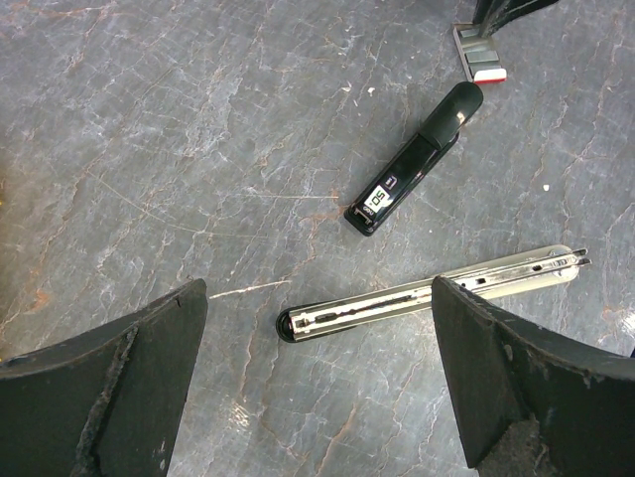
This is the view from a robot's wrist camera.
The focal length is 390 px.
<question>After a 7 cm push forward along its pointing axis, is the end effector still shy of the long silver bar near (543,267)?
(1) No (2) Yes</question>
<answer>(2)</answer>
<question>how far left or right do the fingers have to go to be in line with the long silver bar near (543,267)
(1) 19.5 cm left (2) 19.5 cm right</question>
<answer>(2)</answer>
